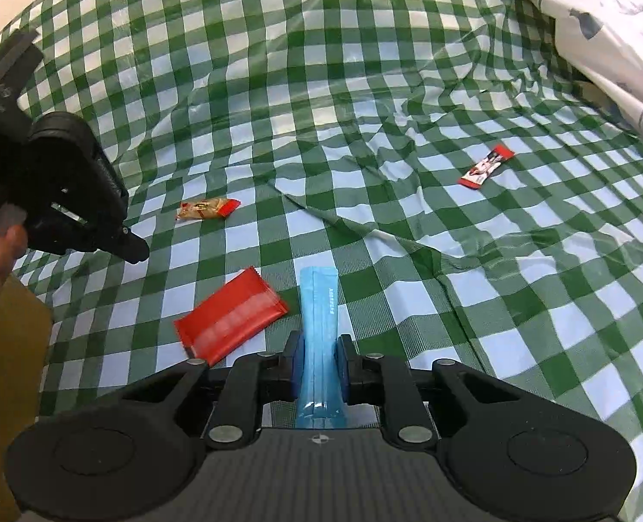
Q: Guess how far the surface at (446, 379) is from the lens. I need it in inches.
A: 3.1 inches
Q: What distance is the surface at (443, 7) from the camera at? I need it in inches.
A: 15.2 inches
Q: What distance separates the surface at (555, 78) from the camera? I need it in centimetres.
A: 42.6 centimetres
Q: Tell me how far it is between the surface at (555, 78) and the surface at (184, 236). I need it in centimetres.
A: 68.9 centimetres
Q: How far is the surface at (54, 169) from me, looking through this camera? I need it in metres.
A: 0.117 metres
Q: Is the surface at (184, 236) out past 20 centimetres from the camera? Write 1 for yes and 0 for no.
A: 1
